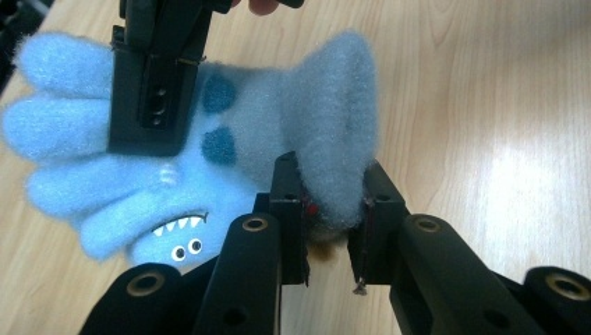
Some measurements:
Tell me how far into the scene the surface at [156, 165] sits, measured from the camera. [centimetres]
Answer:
10.4 cm
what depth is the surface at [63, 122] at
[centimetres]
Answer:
9.9 cm
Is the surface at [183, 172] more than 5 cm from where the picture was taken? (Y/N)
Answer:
Y
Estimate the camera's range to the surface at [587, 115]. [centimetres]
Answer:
17.8 cm
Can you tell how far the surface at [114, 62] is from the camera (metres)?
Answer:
0.088 m
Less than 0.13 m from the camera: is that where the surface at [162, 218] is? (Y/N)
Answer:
Y
